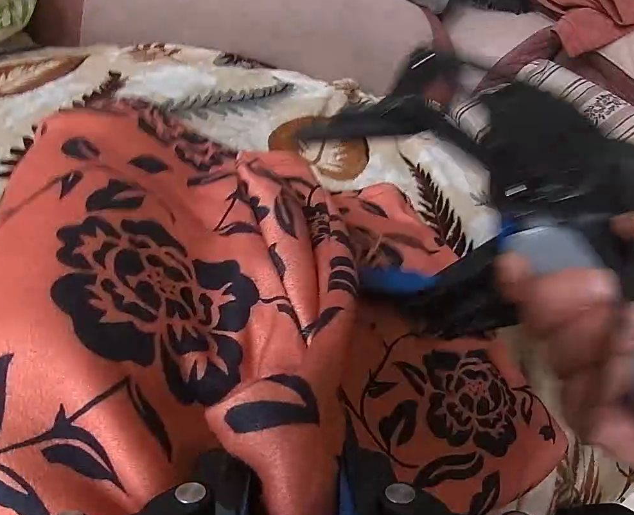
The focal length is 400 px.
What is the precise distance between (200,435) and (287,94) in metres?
0.47

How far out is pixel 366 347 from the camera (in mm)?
187

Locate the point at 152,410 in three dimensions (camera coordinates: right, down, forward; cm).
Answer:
(-4.1, 3.8, 8.7)

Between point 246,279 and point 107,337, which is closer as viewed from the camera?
point 107,337

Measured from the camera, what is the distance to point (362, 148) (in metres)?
0.45

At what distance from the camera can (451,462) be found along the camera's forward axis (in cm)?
15.7

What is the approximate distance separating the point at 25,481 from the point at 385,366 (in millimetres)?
159

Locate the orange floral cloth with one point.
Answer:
(162,287)

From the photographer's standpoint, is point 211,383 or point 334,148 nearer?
point 211,383

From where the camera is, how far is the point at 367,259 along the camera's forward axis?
242 mm

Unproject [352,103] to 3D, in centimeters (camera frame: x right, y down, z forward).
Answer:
(5.5, -23.0, 55.2)

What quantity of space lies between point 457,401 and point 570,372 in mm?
88

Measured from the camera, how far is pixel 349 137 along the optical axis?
0.499ft

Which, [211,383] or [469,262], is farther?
[469,262]

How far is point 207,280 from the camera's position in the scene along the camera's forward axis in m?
0.13

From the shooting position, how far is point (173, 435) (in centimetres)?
8.8

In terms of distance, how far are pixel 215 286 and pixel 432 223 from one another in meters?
0.30

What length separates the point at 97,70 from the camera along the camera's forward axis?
0.38 m

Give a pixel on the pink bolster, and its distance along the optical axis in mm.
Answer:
[240, 5], 531 mm
